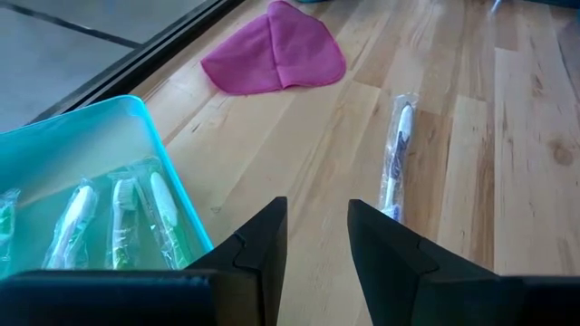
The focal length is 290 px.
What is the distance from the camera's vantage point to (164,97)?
1.130ft

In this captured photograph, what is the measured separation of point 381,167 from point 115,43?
235.1 centimetres

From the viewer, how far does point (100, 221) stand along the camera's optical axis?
240mm

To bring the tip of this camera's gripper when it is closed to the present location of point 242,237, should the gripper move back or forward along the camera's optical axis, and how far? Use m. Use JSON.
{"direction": "back", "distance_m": 0.035}

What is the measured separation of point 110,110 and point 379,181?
24.4cm

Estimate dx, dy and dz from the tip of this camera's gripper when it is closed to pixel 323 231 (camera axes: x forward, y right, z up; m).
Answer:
(0.134, 0.016, -0.036)

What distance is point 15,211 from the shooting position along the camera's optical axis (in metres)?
0.241

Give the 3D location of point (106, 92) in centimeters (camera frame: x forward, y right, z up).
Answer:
(33.3, -21.2, 8.3)

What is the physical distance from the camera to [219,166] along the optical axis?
0.284 meters

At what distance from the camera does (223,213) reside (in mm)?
252

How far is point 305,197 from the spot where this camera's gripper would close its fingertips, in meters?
0.154

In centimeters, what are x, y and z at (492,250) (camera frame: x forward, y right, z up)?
(23.5, 16.2, -6.9)

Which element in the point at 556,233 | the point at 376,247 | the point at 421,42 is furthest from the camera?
the point at 421,42

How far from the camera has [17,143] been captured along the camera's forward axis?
0.727 ft

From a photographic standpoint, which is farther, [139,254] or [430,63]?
[430,63]

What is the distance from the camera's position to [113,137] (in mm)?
264

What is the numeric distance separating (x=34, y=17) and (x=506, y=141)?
3122 millimetres

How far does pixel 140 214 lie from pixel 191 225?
45 millimetres

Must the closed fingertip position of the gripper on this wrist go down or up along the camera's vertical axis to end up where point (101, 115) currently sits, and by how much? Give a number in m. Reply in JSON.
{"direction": "up", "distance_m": 0.061}

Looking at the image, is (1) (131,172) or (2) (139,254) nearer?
(2) (139,254)

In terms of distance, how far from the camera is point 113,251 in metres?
0.218

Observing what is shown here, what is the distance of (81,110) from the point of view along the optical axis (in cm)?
23.1

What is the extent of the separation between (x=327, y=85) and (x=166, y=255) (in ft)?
0.860

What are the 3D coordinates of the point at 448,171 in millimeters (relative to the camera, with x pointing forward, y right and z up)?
(285, 153, -6)

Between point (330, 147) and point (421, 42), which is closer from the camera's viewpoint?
point (330, 147)

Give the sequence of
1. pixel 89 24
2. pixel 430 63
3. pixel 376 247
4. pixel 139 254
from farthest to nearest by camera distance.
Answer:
pixel 89 24
pixel 430 63
pixel 139 254
pixel 376 247

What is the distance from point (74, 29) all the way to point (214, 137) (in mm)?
2574
